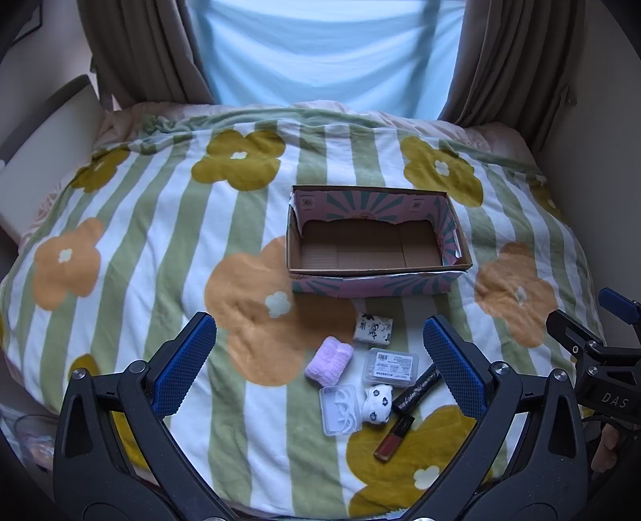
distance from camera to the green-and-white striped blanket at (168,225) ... 48.7cm
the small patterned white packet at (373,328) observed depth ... 39.6cm
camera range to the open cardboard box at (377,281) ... 40.0cm
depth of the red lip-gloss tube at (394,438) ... 27.7cm
